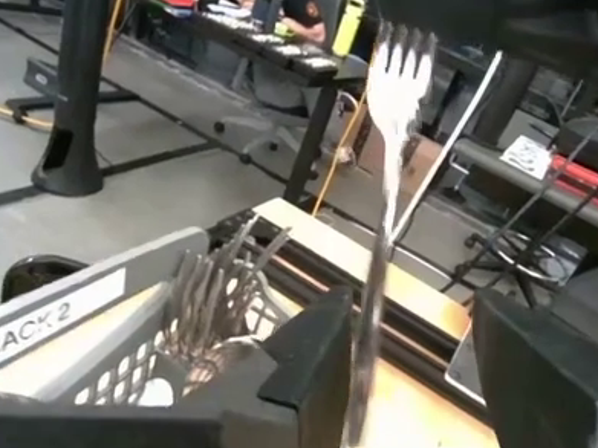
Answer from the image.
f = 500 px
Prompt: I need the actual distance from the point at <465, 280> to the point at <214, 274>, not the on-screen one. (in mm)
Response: approx. 2243 millimeters

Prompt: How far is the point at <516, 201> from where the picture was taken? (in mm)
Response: approx. 758 millimeters

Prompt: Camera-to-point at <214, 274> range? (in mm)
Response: approx. 237 millimeters

